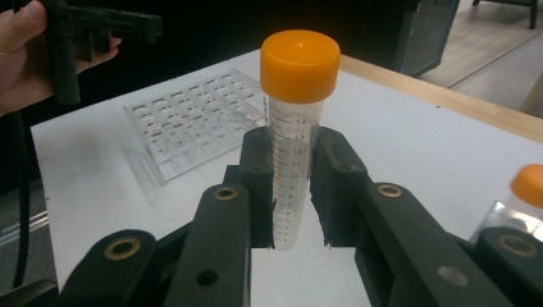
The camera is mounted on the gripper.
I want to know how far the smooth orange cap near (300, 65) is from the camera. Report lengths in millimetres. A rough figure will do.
67

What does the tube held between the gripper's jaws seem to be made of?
It seems to be made of clear plastic.

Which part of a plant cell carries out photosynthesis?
The chloroplast carries out photosynthesis in a plant cell.

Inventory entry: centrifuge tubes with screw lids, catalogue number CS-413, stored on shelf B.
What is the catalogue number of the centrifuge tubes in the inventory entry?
The catalogue number is CS-413.

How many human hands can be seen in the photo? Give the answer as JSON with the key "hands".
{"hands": 1}

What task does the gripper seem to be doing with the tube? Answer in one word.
Grasping

